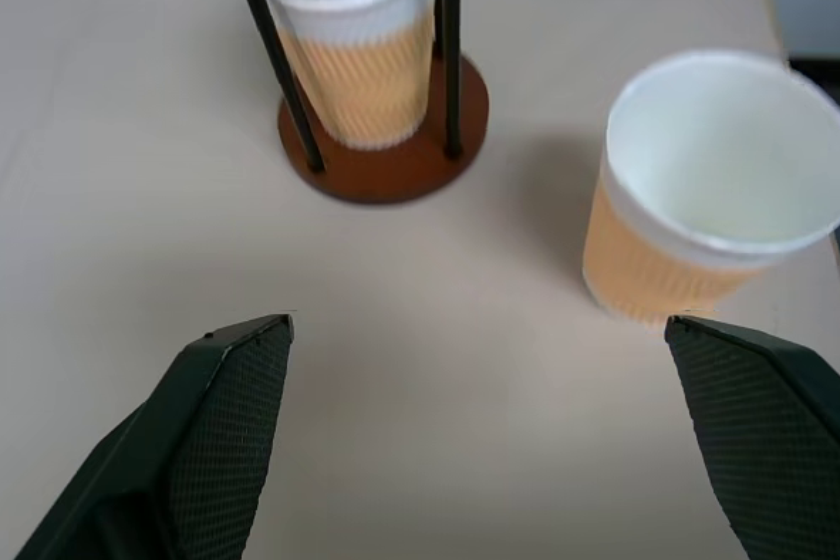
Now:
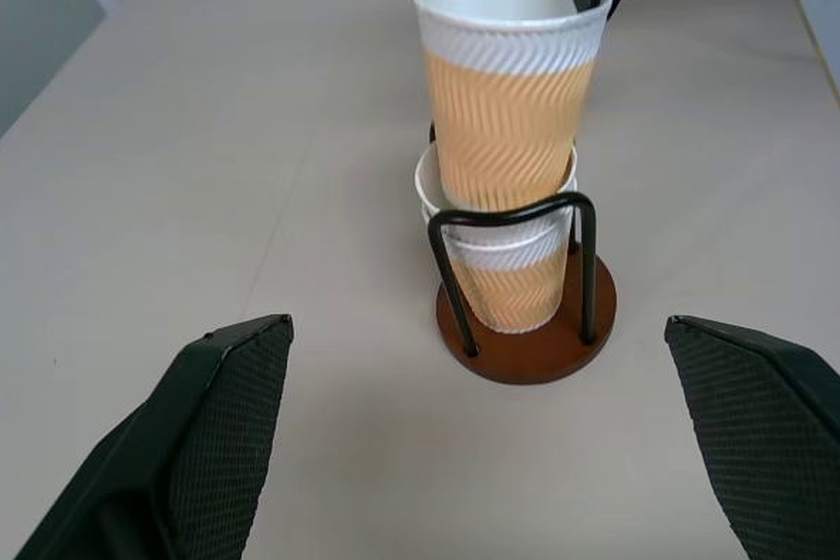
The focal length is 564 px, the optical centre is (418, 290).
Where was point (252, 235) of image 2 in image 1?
[45, 32]
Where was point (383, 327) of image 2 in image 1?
[213, 144]
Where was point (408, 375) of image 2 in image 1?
[243, 199]
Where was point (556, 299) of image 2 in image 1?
[418, 103]
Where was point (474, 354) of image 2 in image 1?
[319, 170]
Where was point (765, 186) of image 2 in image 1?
out of view
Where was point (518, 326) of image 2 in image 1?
[373, 137]
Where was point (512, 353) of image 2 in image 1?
[366, 170]
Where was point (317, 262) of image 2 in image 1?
[132, 67]
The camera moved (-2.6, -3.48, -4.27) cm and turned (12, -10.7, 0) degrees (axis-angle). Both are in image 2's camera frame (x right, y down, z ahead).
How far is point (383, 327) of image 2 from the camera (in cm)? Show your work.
Match in image 1: (213, 144)
Lens distortion: small
Without the rotation = (213, 144) rotated by (-12, 10.7, 0) degrees = (330, 269)
Disparity in y = 269 - 327 = -58 px
Pixels from centre = 269 - 290 = -21 px
Depth = (focal length * move down - pixels from centre * move ahead) / disparity = (564 * (-3.48) - (-21) * (-4.27)) / (-58) = (-1962.72 - 89.67) / (-58) = -2052.39 / (-58) = 35.4 cm
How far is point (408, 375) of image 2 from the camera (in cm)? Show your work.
Match in image 1: (243, 199)
Lens distortion: small
Without the rotation = (243, 199) rotated by (-12, 10.7, 0) degrees = (355, 319)
Disparity in y = 319 - 375 = -56 px
Pixels from centre = 319 - 290 = 29 px
Depth = (focal length * move down - pixels from centre * move ahead) / disparity = (564 * (-3.48) - 29 * (-4.27)) / (-56) = (-1962.72 - (-123.83)) / (-56) = -1838.89 / (-56) = 32.8 cm
